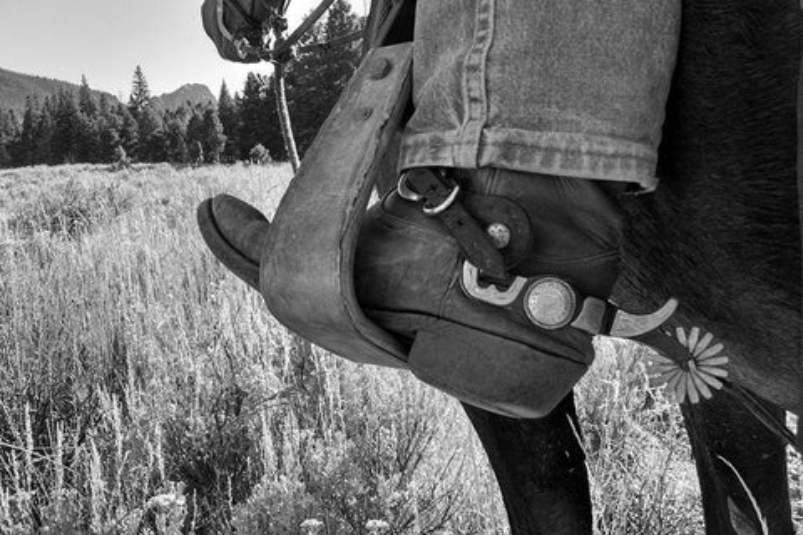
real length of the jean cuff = 18 cm
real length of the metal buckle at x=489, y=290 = 4 cm
